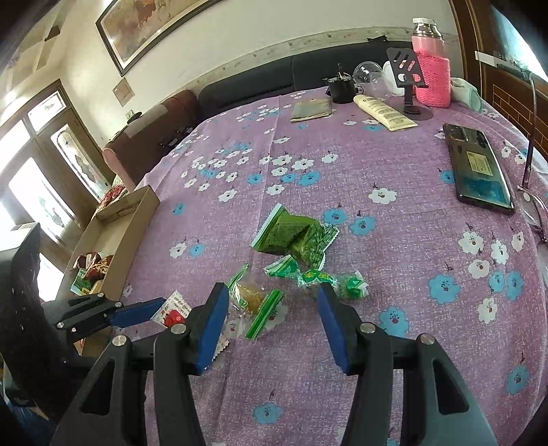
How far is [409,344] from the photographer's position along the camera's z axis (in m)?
0.064

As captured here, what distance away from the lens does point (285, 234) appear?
15.9 cm

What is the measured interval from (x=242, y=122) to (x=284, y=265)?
0.452 metres

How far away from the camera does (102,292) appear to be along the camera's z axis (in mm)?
186

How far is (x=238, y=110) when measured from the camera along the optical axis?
57.6 cm

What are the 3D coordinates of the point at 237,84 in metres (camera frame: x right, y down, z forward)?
(-0.266, -1.083, 1.254)

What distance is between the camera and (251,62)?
1247 millimetres

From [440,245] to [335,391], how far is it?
5.21 inches

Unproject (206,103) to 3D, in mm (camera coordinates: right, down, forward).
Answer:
(-535, -1028, 1394)

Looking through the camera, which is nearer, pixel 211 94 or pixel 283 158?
pixel 283 158

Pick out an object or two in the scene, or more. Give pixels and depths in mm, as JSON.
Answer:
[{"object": "small bright green wrapped sweet", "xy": [322, 276], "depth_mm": 139}]

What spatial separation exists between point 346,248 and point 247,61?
1753 millimetres

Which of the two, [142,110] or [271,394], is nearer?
[271,394]

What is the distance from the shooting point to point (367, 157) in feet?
0.729

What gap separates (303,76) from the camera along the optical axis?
107.8 centimetres

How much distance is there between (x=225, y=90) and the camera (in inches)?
51.26

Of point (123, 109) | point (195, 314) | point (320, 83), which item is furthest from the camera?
point (123, 109)

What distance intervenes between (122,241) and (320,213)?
260mm
